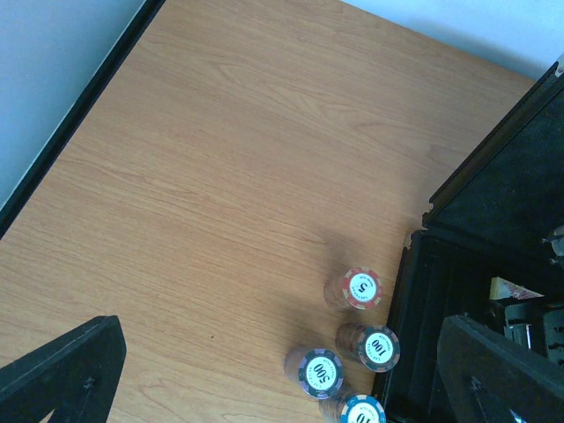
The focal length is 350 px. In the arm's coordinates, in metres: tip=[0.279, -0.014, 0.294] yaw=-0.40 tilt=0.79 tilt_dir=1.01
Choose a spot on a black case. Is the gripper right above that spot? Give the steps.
Black case: pixel (486, 224)
Spot straight below the gripper: (238, 336)
Error right in the picture ≈ 0.257 m
Error up in the picture ≈ 0.113 m
Picture right, in the arm's axes = (cos(yaw), sin(yaw)) = (cos(-0.40), sin(-0.40)) = (0.921, -0.389)
Picture up, in the arm's axes = (-sin(yaw), cos(yaw)) = (0.389, 0.921)
Move = error right * picture right + error up * picture up = 0.257 * (0.921, -0.389) + 0.113 * (0.389, 0.921) = (0.281, 0.004) m
Goal = tip + move = (0.279, -0.014) + (0.281, 0.004) = (0.560, -0.010) m
Distance to move = sqrt(0.281^2 + 0.004^2) = 0.281 m
Lined up (within 0.02 m)? 0.281 >= 0.02, so no
